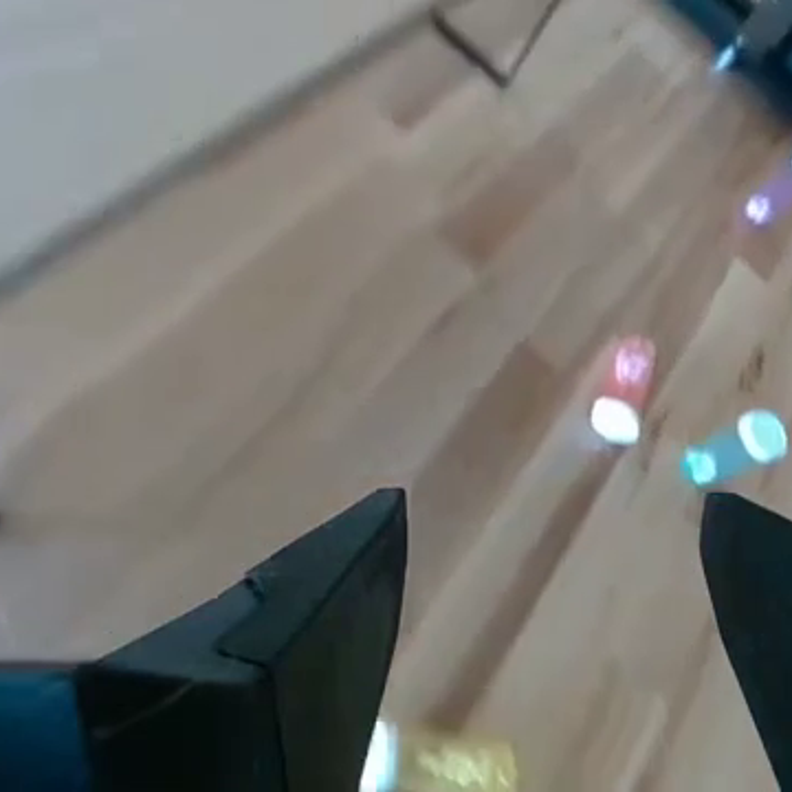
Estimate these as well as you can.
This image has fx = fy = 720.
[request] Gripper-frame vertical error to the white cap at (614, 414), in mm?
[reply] Go 94 mm down.
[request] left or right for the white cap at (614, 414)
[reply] The answer is right.
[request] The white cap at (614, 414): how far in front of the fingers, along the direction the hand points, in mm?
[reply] 292 mm ahead.
